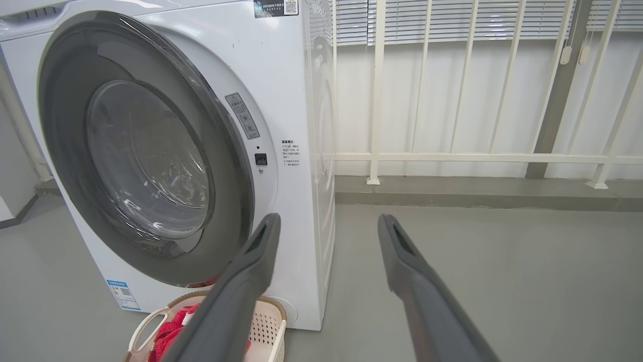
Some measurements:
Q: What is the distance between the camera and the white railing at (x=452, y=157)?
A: 131.8 cm.
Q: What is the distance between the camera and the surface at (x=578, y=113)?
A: 119.8 cm.
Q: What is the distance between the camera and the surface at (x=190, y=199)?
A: 55.1 cm.
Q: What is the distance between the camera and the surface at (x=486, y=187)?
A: 130.2 cm.
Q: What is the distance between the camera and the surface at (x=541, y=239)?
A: 97.4 cm.
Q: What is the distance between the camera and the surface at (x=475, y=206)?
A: 124.8 cm.
